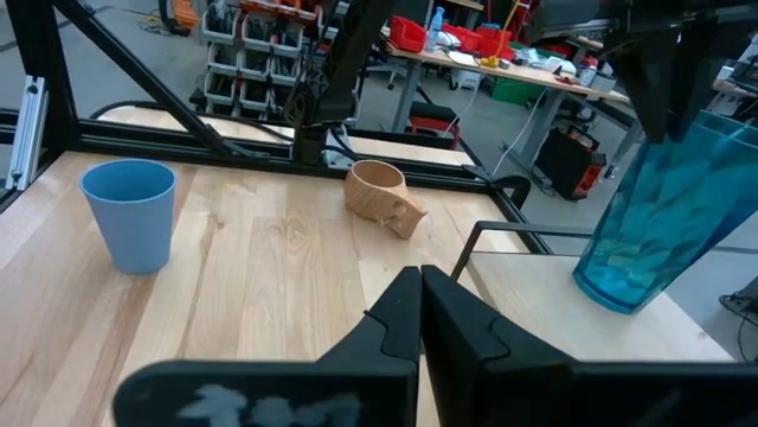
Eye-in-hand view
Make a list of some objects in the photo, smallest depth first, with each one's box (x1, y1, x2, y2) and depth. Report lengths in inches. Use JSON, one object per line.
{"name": "blue plastic cup", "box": [81, 159, 176, 274], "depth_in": 16.3}
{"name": "workbench", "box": [0, 152, 727, 427], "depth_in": 18.5}
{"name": "wooden cup", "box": [345, 160, 428, 240], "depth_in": 22.2}
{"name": "storage bin rack", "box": [201, 0, 325, 120], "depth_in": 78.6}
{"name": "red plastic bin", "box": [390, 15, 426, 53], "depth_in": 84.0}
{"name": "blue bottle", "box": [425, 7, 444, 52], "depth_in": 88.8}
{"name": "red plastic bin", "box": [476, 27, 515, 60], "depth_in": 96.9}
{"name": "red plastic bin", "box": [442, 24, 482, 53], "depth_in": 98.1}
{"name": "red black machine", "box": [535, 126, 606, 200], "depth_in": 112.0}
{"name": "workbench", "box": [387, 44, 630, 173], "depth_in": 126.5}
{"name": "green box", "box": [492, 43, 564, 106], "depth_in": 180.1}

